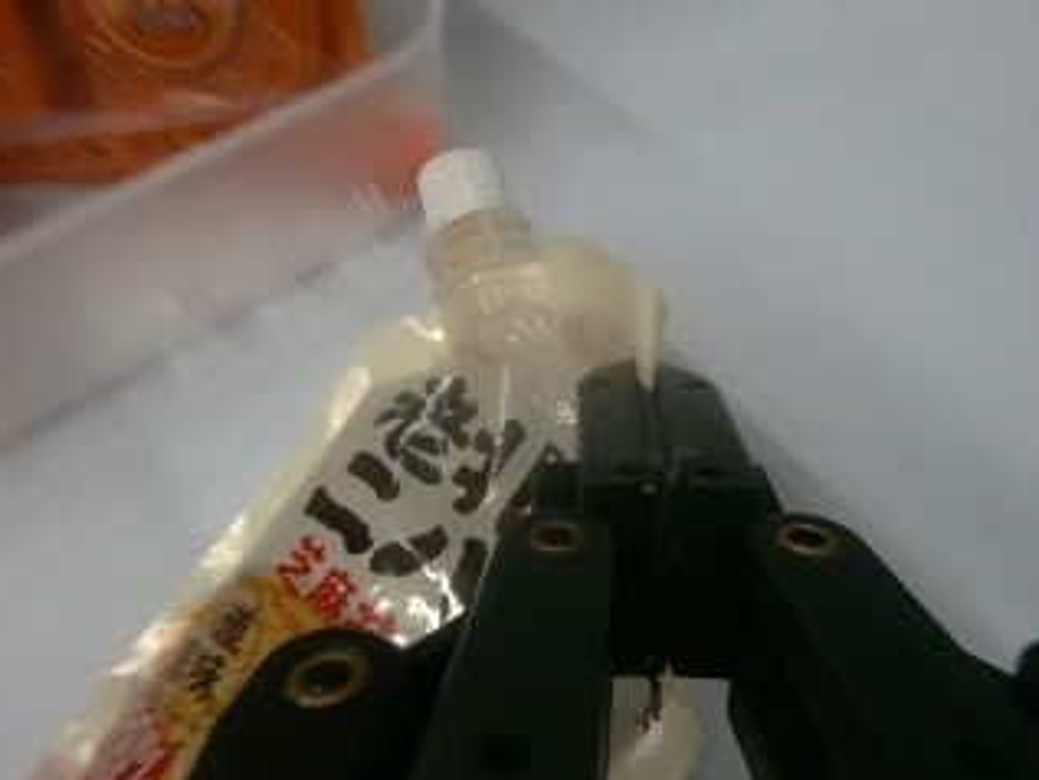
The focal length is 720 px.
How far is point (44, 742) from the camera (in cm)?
13.8
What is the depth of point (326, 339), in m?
0.18
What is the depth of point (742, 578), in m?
0.08
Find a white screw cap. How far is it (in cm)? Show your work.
Position in the image: (463, 185)
Edges: (422, 199), (495, 170)
Apparent span = √((495 - 422)² + (199 - 170)²) = 79 px
Physical span ≈ 1.6 cm
Distance = focal length · physical span / apparent span = 720 · 1.6 / 79 = 14.6 cm
